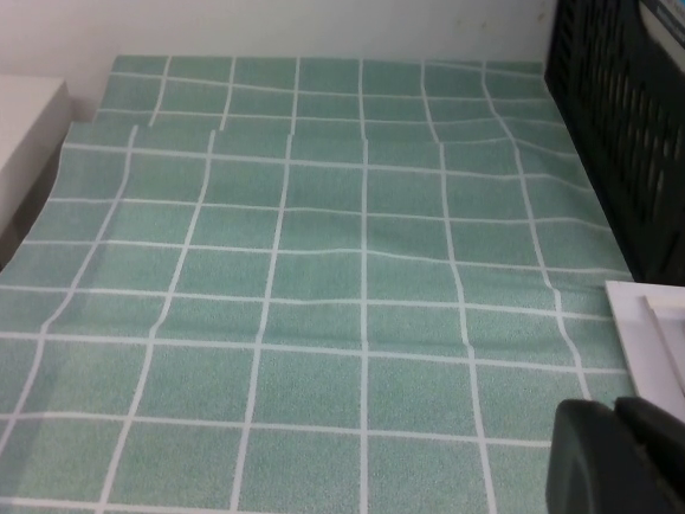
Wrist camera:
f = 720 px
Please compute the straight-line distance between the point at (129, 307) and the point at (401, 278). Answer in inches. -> about 5.6 in
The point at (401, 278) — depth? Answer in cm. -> about 38.9 cm
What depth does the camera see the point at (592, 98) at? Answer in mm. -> about 481 mm
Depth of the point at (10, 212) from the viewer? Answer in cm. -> about 45.8 cm
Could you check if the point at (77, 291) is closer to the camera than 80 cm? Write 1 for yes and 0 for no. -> 1
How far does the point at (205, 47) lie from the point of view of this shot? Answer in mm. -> about 584 mm
